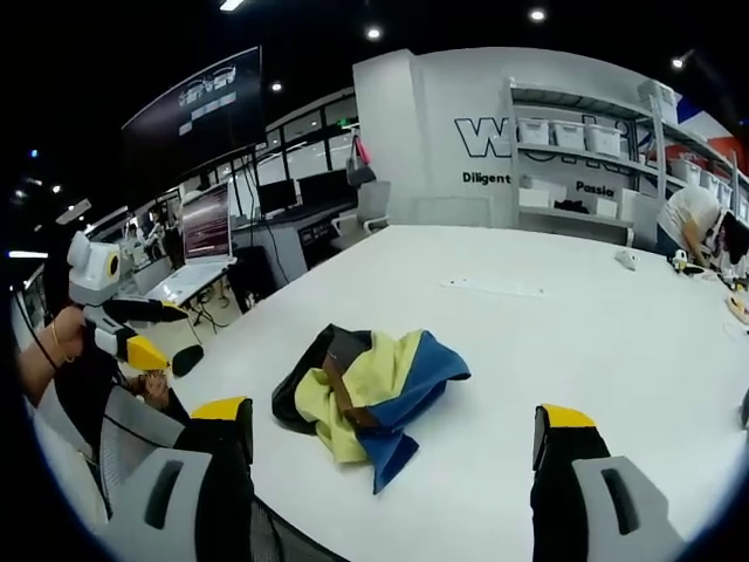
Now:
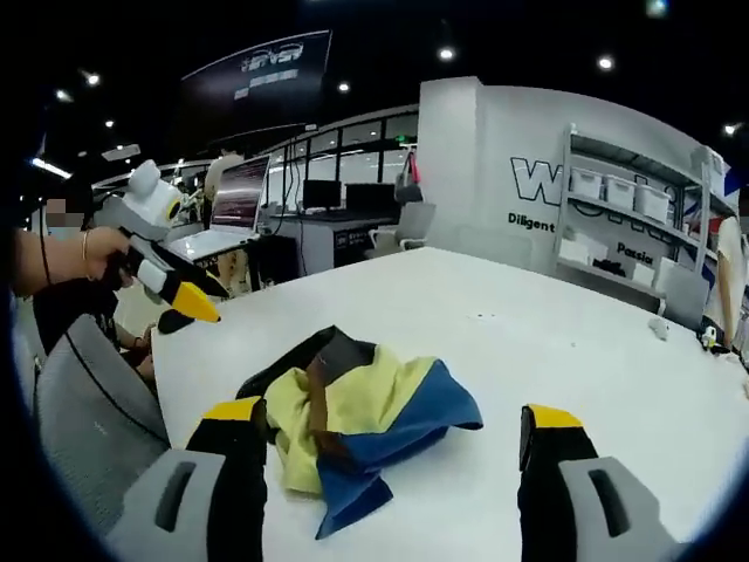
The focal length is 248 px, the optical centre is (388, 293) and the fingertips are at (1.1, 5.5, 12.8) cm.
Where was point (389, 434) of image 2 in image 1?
[402, 397]
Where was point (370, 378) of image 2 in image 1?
[374, 360]
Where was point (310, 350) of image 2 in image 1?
[320, 350]
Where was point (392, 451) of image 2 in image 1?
[408, 410]
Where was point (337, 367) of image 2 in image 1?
[346, 357]
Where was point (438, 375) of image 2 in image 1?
[427, 343]
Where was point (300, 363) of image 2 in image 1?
[315, 363]
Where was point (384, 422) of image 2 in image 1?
[396, 389]
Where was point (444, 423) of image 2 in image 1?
[441, 378]
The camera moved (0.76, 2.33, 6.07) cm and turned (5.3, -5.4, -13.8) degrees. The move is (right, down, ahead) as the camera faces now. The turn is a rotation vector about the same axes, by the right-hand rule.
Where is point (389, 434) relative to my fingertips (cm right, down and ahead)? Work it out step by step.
Match in image 1: (402, 397)
Lens distortion: too large to triangulate
Depth by eye: about 17.7 cm
Right of the camera: about 0.1 cm
Down from the camera: about 11.4 cm
From the fingertips = (right, down, depth) - fingertips = (0.1, 11.4, 17.7) - (1.1, 5.5, 12.8) = (-1.0, 5.9, 4.9) cm
Between the fingers? no
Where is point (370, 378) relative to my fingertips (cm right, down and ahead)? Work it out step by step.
Match in image 1: (374, 360)
Lens distortion: too large to triangulate
Depth by eye: about 27.0 cm
Right of the camera: about -2.1 cm
Down from the camera: about 9.7 cm
From the fingertips = (right, down, depth) - fingertips = (-2.1, 9.7, 27.0) - (1.1, 5.5, 12.8) = (-3.2, 4.2, 14.2) cm
Between the fingers? no
